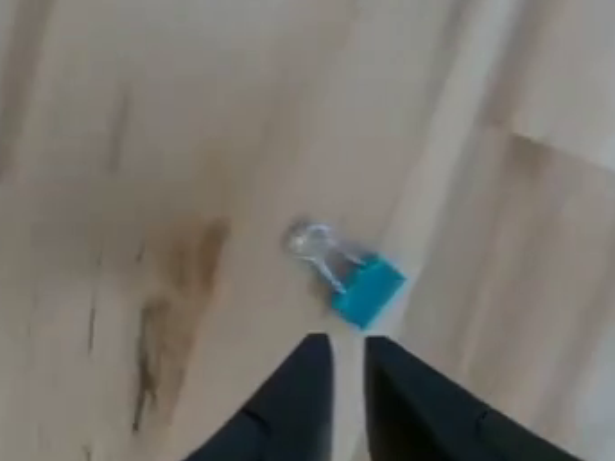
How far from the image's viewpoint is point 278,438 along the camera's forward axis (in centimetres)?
6.5

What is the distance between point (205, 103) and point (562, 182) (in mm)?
85

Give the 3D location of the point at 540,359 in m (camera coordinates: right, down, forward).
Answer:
(0.059, 0.033, 0.146)

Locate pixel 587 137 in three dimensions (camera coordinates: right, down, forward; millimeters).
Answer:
(66, -22, 138)

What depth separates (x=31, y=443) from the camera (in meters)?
0.12

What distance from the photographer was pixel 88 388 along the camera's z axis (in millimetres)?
124

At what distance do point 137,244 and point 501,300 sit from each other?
86 mm

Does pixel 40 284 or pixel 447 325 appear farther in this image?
pixel 447 325

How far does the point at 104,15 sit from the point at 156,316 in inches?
2.41

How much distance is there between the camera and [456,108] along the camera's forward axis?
130 millimetres

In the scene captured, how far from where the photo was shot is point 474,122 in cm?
13.2

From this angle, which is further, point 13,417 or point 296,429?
point 13,417

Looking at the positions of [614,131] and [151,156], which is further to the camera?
[614,131]

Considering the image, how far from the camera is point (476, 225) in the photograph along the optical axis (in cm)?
13.6

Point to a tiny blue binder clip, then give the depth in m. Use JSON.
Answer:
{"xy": [354, 280], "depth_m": 0.131}

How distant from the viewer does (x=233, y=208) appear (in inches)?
4.89

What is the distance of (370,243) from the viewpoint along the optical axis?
0.432 ft
